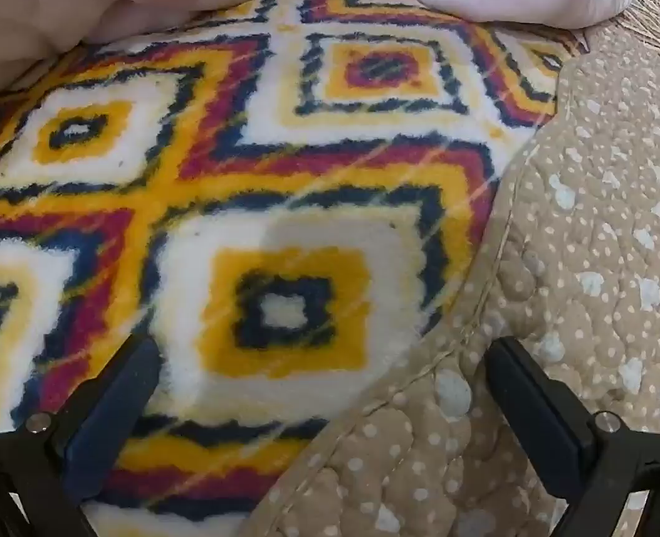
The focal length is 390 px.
Taking depth into account, the spot at pixel (195, 392) and the spot at pixel (407, 458) are 0.059 m apart.
Between the spot at pixel (32, 123) and the spot at pixel (580, 426), the one closer to the camera is the spot at pixel (580, 426).
The camera's distance to the spot at pixel (195, 392) comes out to 0.099 m.
The distance from the camera to the spot at pixel (225, 245) is 0.119 m.
The depth of the spot at pixel (407, 458) is 0.090 m.
